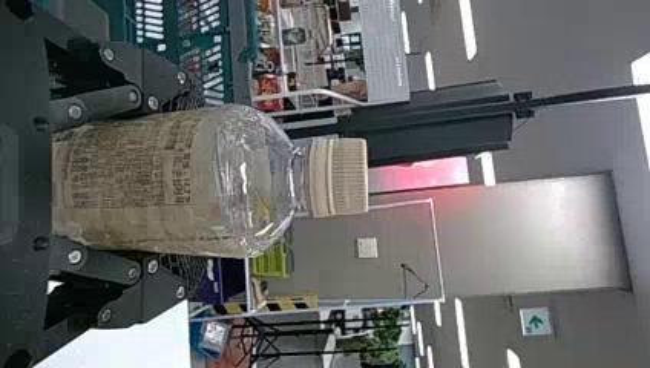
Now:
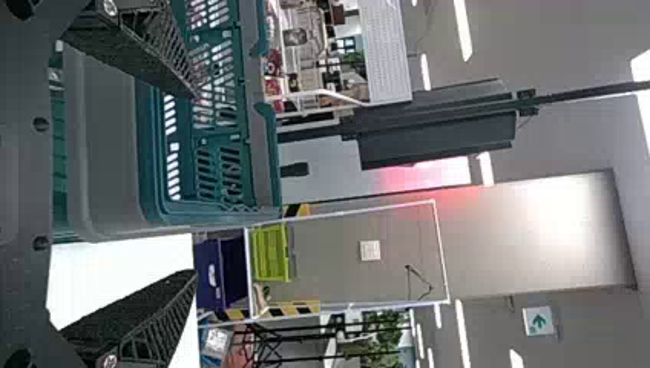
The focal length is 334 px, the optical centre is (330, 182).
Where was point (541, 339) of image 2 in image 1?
[538, 339]
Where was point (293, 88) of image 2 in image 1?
[292, 86]
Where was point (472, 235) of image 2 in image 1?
[469, 235]
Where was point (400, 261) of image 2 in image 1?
[397, 259]
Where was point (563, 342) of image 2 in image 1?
[560, 342]
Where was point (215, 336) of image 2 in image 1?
[213, 329]
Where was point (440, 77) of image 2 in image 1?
[445, 76]
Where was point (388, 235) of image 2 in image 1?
[386, 233]
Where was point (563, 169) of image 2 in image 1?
[563, 170]
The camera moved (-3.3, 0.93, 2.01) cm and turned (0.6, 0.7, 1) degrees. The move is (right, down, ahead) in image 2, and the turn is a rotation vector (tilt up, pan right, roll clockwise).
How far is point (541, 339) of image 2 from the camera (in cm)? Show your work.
Same point in image 1: (538, 339)
Lens distortion: small
Without the rotation = (538, 339) rotated by (-0.6, -0.7, -1) degrees = (536, 338)
Disparity in x = 536 - 541 = -5 px, too small to triangulate
Estimated depth ~ 289.9 cm
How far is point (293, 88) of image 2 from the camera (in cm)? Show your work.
Same point in image 1: (292, 86)
Lens distortion: small
Without the rotation = (292, 86) rotated by (-0.6, -0.7, -1) degrees = (286, 90)
Disparity in x = 286 - 293 = -7 px, too small to triangulate
Estimated depth ~ 142.2 cm
